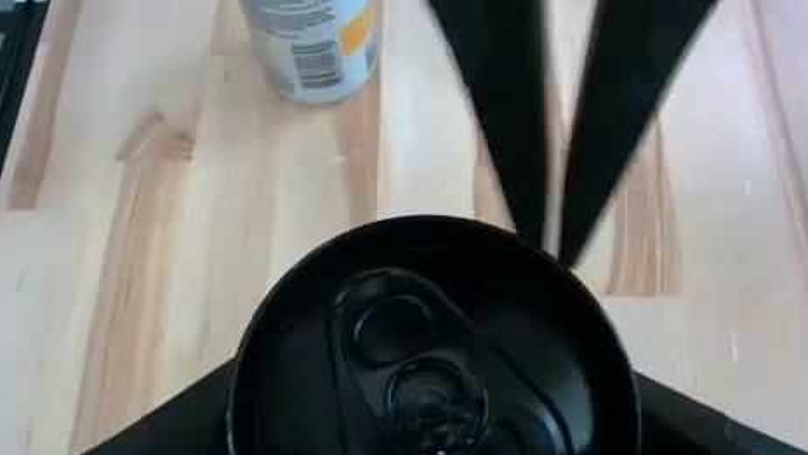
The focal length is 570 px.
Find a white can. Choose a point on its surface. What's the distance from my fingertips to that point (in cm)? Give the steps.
Where the fingertips would meet: pixel (428, 378), depth ≈ 10.9 cm
White can: pixel (310, 7), depth ≈ 21.7 cm
Forward = object depth − fingertip depth = 21.7 − 10.9 = 10.8 cm
Right of the fingertips ≈ -3.5 cm
Down from the fingertips ≈ -12.4 cm
Distance = √(forward² + right² + down²) = √(10.8² + (-3.5)² + (-12.4)²) = 16.8 cm
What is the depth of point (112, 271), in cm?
25.6
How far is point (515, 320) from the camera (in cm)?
7.9
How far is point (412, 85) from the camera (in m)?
0.278
